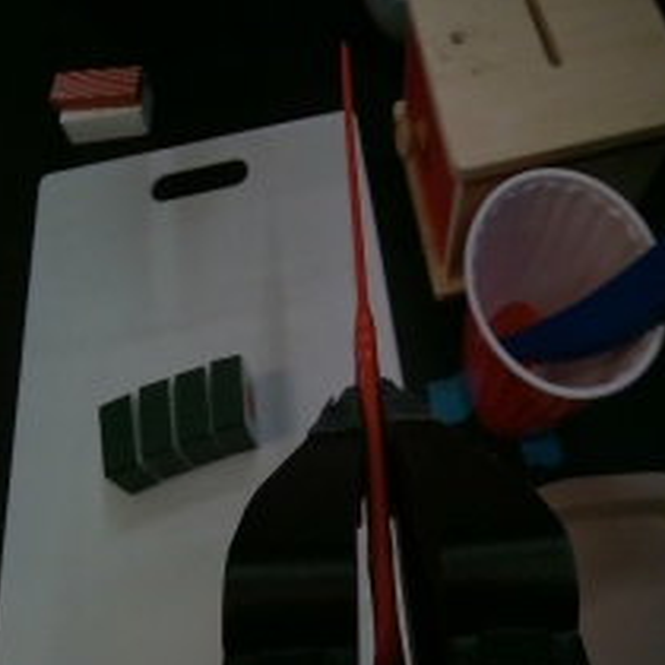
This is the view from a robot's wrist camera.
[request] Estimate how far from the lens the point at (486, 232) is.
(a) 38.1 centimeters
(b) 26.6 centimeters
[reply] (b)
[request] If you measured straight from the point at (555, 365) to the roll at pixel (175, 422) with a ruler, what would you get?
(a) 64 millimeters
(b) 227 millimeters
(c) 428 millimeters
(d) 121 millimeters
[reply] (b)
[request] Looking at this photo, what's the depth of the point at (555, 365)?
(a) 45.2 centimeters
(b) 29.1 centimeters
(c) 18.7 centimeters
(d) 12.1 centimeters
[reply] (b)
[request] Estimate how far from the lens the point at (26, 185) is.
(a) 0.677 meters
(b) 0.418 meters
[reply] (b)
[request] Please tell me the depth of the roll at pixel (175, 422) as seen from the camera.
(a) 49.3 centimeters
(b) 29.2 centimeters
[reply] (b)
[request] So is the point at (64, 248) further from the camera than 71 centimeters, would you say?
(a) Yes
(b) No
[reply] (b)
